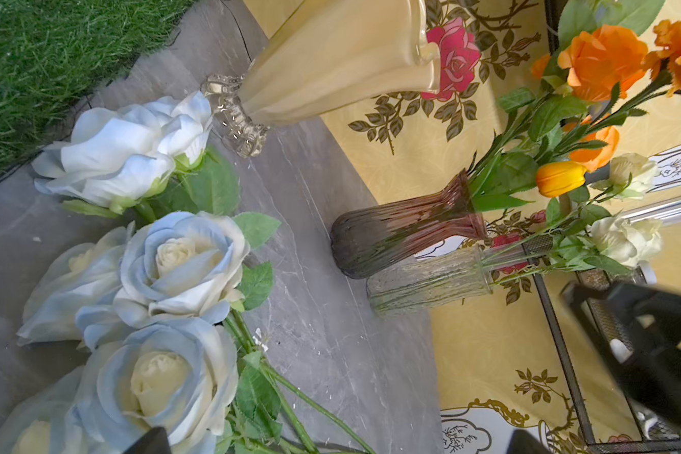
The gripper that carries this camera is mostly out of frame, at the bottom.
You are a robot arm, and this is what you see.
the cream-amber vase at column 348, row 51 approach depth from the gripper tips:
0.275 m
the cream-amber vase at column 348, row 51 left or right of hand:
right
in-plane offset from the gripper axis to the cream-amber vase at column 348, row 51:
right by 0.014 m, up by 0.101 m
